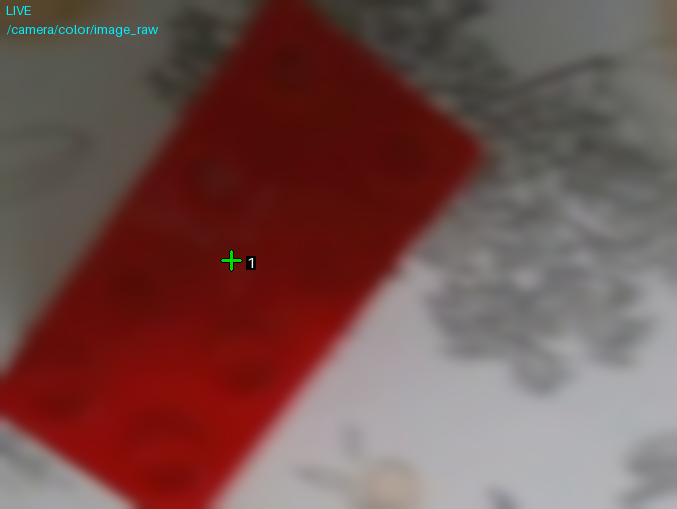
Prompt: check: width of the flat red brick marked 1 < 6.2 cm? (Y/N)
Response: Y

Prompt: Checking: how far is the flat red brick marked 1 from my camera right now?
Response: 14.1 cm

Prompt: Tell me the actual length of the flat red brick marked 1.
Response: 6.3 cm

